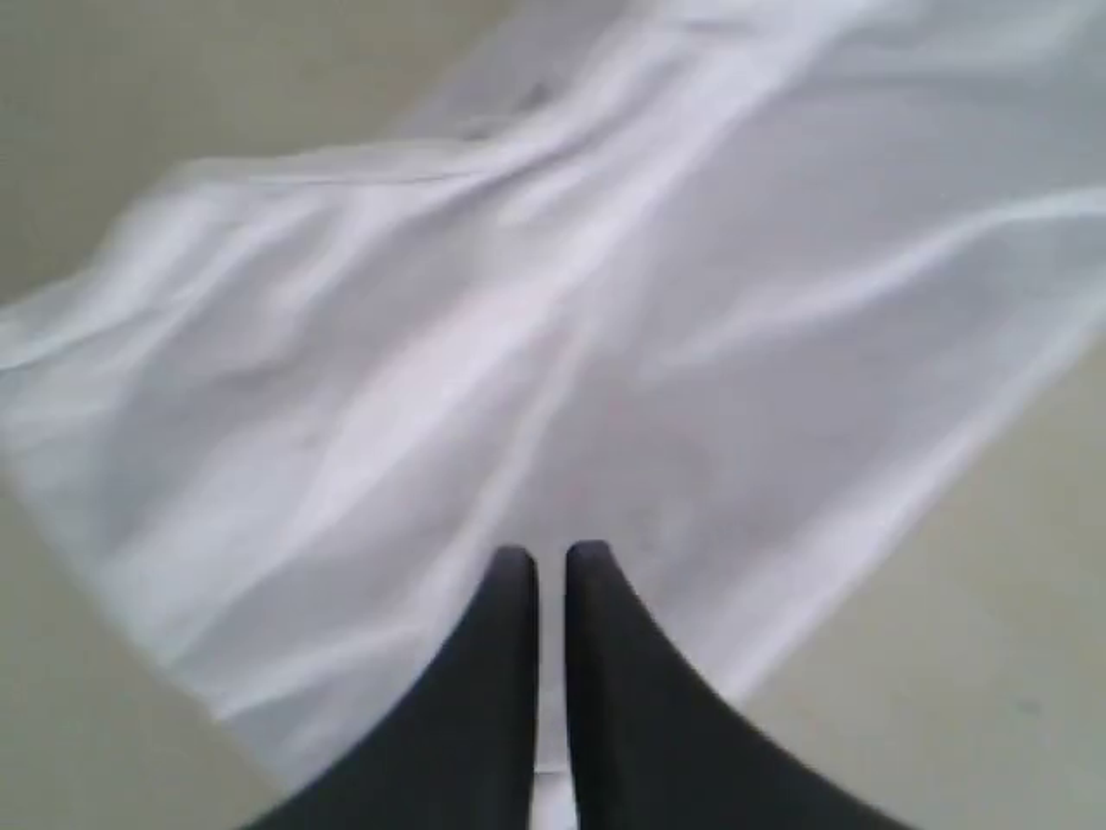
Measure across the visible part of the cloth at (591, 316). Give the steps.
True span ≈ 21.5 cm
Edges: (472, 60), (760, 679)
Span in the image = √((760 - 472)² + (679 - 60)²) = 683 px
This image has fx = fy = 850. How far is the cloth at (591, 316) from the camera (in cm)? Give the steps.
Distance from the camera = focal length · true span / span in the image = 850 · 21.5 / 683 = 26.8 cm
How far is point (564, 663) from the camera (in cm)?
10.4
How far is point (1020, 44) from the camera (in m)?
0.273
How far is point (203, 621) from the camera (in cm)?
25.9
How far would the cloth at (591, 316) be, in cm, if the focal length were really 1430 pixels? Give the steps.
Distance from the camera = focal length · true span / span in the image = 1430 · 21.5 / 683 = 45.0 cm
